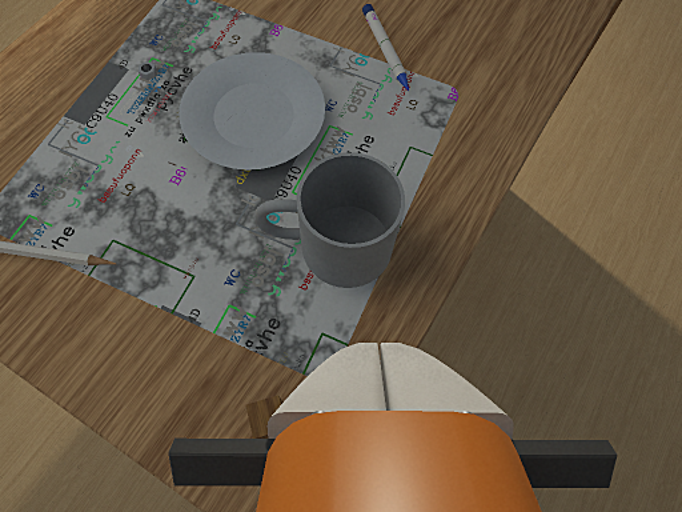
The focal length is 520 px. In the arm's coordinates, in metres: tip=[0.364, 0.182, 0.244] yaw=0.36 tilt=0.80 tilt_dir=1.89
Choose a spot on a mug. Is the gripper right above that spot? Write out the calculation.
Mug: at (342, 214)
Where the gripper would land if lowered vertically: (349, 422)
Offset right in the image: about -0.006 m
Offset up in the image: about 0.184 m
Image right, in the arm's axes = (cos(yaw), sin(yaw)) = (cos(0.36), sin(0.36)) = (0.936, 0.352)
Image up, in the arm's axes = (-sin(yaw), cos(yaw)) = (-0.352, 0.936)
Move = offset right * image right + offset up * image up = -0.006 * (0.936, 0.352) + 0.184 * (-0.352, 0.936) = (-0.070, 0.170) m
Goal = tip + move = (0.364, 0.182) + (-0.070, 0.170) = (0.294, 0.352) m
Length of the move = sqrt((-0.070)^2 + 0.170^2) = 0.184 m
Lined up (within 0.02 m)? 0.184 >= 0.02, so no
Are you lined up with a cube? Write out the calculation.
Cube: at (261, 415)
Where the gripper would land if lowered vertically: (349, 422)
Offset right in the image: about -0.067 m
Offset up in the image: about 0.003 m
Image right, in the arm's axes = (cos(yaw), sin(yaw)) = (cos(0.36), sin(0.36)) = (0.936, 0.352)
Image up, in the arm's axes = (-sin(yaw), cos(yaw)) = (-0.352, 0.936)
Move = offset right * image right + offset up * image up = -0.067 * (0.936, 0.352) + 0.003 * (-0.352, 0.936) = (-0.064, -0.021) m
Goal = tip + move = (0.364, 0.182) + (-0.064, -0.021) = (0.300, 0.161) m
Length of the move = sqrt((-0.064)^2 + (-0.021)^2) = 0.067 m
Lined up (within 0.02 m)? 0.067 >= 0.02, so no
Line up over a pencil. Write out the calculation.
Pencil: at (52, 254)
Where the gripper would land if lowered vertically: (349, 422)
Offset right in the image: about -0.259 m
Offset up in the image: about 0.139 m
Image right, in the arm's axes = (cos(yaw), sin(yaw)) = (cos(0.36), sin(0.36)) = (0.936, 0.352)
Image up, in the arm's axes = (-sin(yaw), cos(yaw)) = (-0.352, 0.936)
Move = offset right * image right + offset up * image up = -0.259 * (0.936, 0.352) + 0.139 * (-0.352, 0.936) = (-0.291, 0.039) m
Goal = tip + move = (0.364, 0.182) + (-0.291, 0.039) = (0.073, 0.221) m
Length of the move = sqrt((-0.291)^2 + 0.039^2) = 0.294 m
Lined up before moving (within 0.02 m)? 0.294 >= 0.02, so no
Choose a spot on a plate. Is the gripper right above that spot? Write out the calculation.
Plate: at (252, 111)
Where the gripper would land if lowered vertically: (349, 422)
Offset right in the image: about -0.096 m
Offset up in the image: about 0.300 m
Image right, in the arm's axes = (cos(yaw), sin(yaw)) = (cos(0.36), sin(0.36)) = (0.936, 0.352)
Image up, in the arm's axes = (-sin(yaw), cos(yaw)) = (-0.352, 0.936)
Move = offset right * image right + offset up * image up = -0.096 * (0.936, 0.352) + 0.300 * (-0.352, 0.936) = (-0.195, 0.247) m
Goal = tip + move = (0.364, 0.182) + (-0.195, 0.247) = (0.169, 0.429) m
Length of the move = sqrt((-0.195)^2 + 0.247^2) = 0.315 m
Lined up (within 0.02 m)? 0.315 >= 0.02, so no
